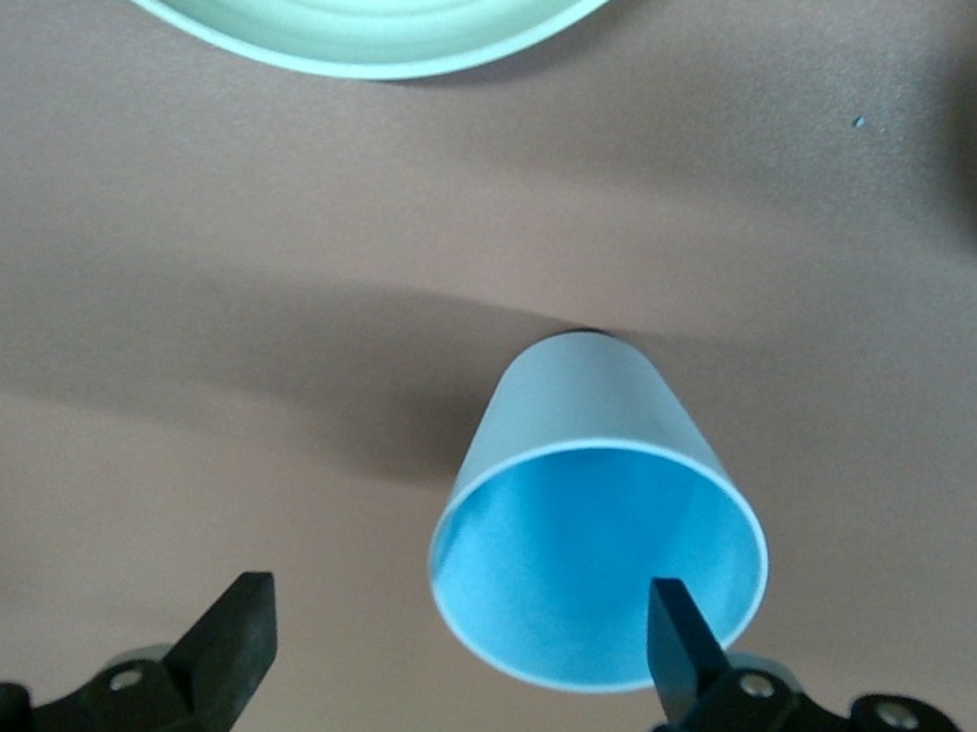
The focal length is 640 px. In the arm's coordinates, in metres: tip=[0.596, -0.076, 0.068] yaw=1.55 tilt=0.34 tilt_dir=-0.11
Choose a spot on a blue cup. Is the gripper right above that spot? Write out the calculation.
Blue cup: at (589, 493)
Spot straight below the gripper: (462, 610)
Error right in the image ≈ 0.039 m
Error up in the image ≈ -0.006 m (as if seen from straight overhead; perspective puts the point's pixel above the landing spot)
Image right, in the arm's axes = (cos(yaw), sin(yaw)) = (cos(1.55), sin(1.55)) = (0.021, 1.000)
Image up, in the arm's axes = (-sin(yaw), cos(yaw)) = (-1.000, 0.021)
Move = error right * image right + error up * image up = 0.039 * (0.021, 1.000) + (-0.006) * (-1.000, 0.021) = (0.007, 0.039) m
Target = tip + move = (0.596, -0.076) + (0.007, 0.039) = (0.603, -0.037) m
Distance to move = sqrt(0.007^2 + 0.039^2) = 0.040 m
Lined up (within 0.02 m)? 0.040 >= 0.02, so no
